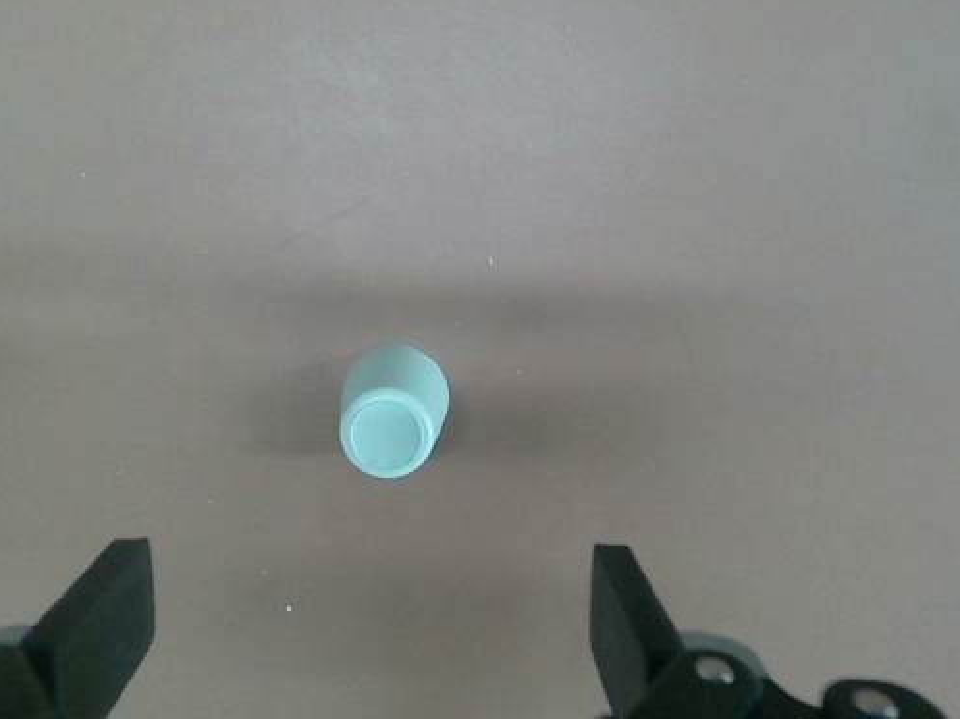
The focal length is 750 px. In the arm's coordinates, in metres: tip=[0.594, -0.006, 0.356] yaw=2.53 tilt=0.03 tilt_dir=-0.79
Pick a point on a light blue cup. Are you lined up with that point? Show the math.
Light blue cup: pixel (396, 392)
Spot straight below the gripper: (425, 319)
Offset right in the image ≈ -0.016 m
Offset up in the image ≈ -0.031 m
Image right, in the arm's axes = (cos(yaw), sin(yaw)) = (cos(2.53), sin(2.53)) = (-0.819, 0.574)
Image up, in the arm's axes = (-sin(yaw), cos(yaw)) = (-0.574, -0.819)
Move = offset right × image right + offset up × image up = -0.016 × (-0.819, 0.574) + (-0.031) × (-0.574, -0.819) = (0.031, 0.016) m
Target = tip + move = (0.594, -0.006) + (0.031, 0.016) = (0.625, 0.010) m
Length of the move = √(0.031² + 0.016²) = 0.035 m
Lined up (within 0.02 m)? 0.035 ≥ 0.02, so no
